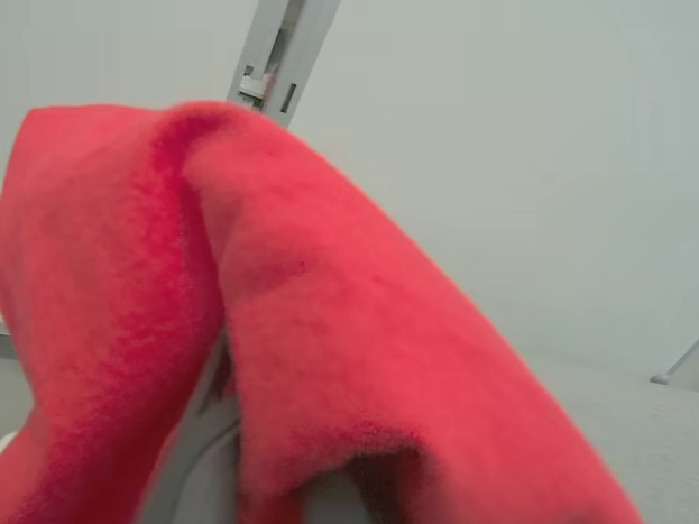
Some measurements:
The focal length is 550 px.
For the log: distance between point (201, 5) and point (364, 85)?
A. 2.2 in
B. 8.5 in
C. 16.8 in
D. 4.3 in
B.

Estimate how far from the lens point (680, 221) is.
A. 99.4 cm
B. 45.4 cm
A.

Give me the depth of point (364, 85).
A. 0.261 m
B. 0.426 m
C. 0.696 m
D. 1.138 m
C.

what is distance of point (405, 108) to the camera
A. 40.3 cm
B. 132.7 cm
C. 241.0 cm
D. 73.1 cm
D.

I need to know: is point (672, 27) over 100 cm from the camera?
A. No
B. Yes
A.

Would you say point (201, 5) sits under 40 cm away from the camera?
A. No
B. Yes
A.

